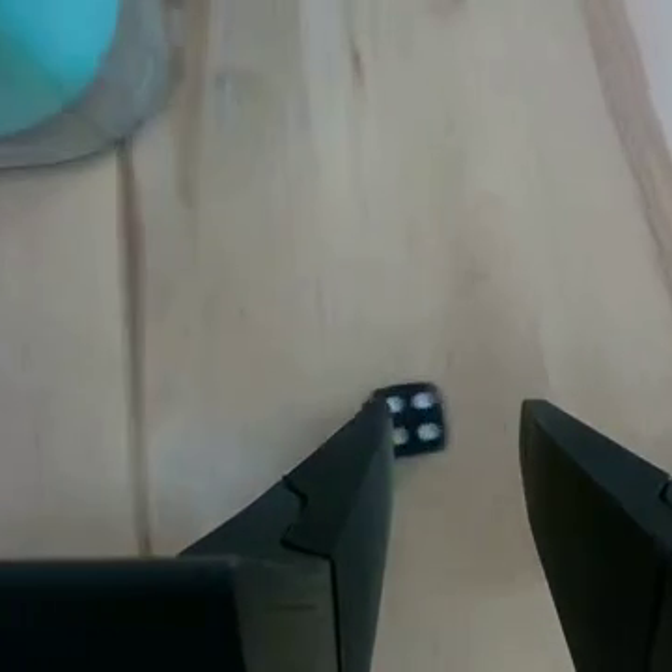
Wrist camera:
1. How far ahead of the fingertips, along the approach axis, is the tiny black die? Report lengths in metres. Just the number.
0.006
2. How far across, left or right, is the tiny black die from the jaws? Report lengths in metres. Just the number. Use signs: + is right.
-0.009
